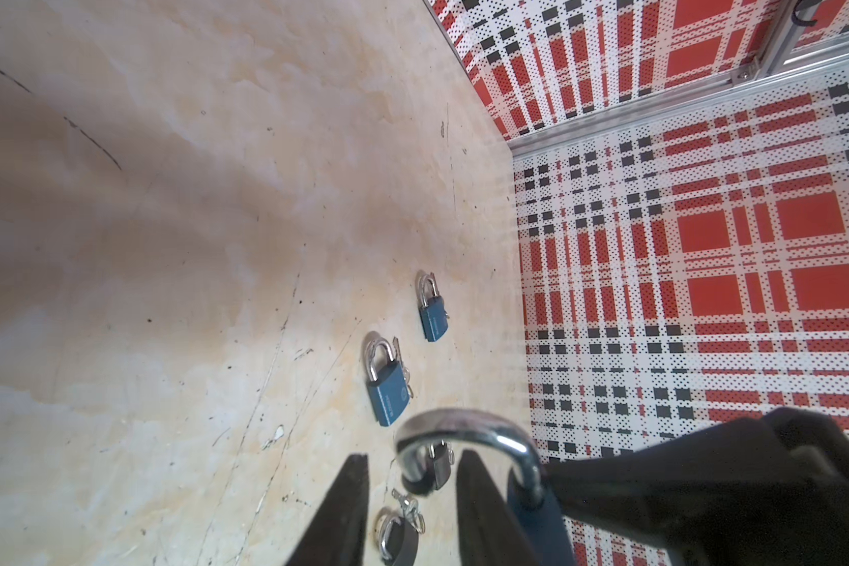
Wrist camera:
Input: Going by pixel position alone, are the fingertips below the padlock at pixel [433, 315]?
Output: Yes.
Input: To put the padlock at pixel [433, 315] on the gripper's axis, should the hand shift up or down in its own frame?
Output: Down.
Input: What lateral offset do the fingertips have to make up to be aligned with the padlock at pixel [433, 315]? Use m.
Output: 0.026 m right.
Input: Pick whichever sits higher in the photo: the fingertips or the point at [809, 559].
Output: The fingertips.
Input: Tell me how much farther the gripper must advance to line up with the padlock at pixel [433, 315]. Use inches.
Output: Roughly 9.5 in.
